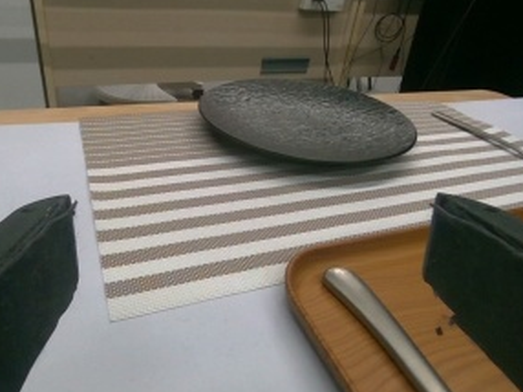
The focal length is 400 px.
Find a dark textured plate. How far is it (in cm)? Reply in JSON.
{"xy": [308, 119], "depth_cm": 40.7}
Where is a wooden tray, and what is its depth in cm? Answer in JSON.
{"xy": [384, 257], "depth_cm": 23.9}
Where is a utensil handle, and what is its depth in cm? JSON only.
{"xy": [344, 284], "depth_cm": 20.9}
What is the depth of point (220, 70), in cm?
152.0
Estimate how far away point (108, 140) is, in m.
0.356
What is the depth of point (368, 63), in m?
1.695
